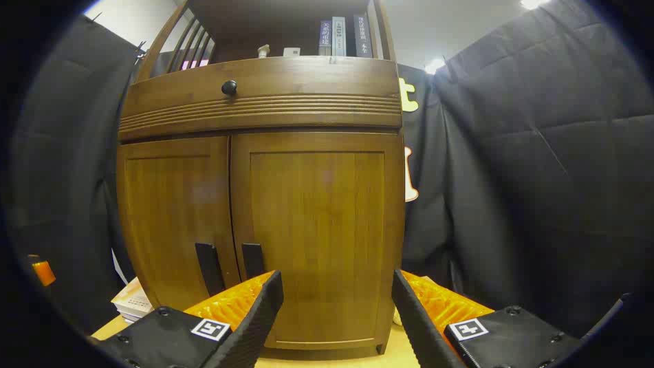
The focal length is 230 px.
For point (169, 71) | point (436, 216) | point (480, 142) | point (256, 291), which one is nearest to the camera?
point (256, 291)

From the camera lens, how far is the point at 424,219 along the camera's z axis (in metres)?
1.04

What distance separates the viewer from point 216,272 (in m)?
0.34

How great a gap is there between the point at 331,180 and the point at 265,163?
4.21 inches

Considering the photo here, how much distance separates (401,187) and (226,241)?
307 mm

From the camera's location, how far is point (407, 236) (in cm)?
105.2

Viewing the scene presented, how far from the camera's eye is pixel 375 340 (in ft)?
1.21

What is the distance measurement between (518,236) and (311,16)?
1.27 meters

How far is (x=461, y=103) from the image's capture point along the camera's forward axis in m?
0.93

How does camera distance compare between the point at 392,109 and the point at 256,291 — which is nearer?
the point at 256,291

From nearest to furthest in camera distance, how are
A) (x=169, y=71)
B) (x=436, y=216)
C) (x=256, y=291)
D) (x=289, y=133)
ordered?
(x=256, y=291), (x=289, y=133), (x=169, y=71), (x=436, y=216)

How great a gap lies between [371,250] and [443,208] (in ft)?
2.84

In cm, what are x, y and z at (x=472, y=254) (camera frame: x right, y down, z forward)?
(69.8, 39.4, 84.4)

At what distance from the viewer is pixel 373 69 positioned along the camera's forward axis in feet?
1.08

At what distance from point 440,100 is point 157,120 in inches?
52.57

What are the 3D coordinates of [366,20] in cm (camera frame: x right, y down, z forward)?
(10.2, -51.5, 44.2)

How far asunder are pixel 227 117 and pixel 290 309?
0.40 metres

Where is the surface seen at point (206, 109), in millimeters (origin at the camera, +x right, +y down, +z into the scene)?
(-208, -143, 318)

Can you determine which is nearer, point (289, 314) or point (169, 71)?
point (289, 314)

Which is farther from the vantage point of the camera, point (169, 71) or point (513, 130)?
point (513, 130)

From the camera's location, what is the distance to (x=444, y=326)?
0.07 m

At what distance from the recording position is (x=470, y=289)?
31.92 inches

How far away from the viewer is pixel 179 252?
0.34m
